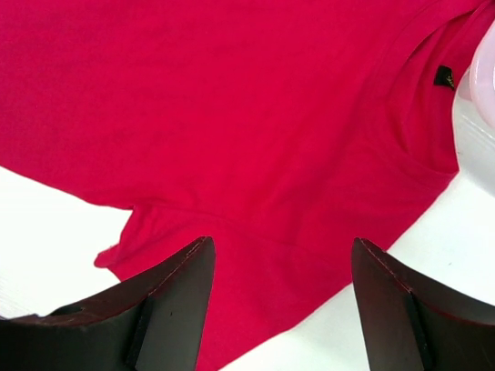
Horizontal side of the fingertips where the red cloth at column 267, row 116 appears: left
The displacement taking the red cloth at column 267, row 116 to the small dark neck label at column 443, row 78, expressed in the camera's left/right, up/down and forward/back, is 14.7 cm to the right, 3.0 cm up and 1.0 cm back.
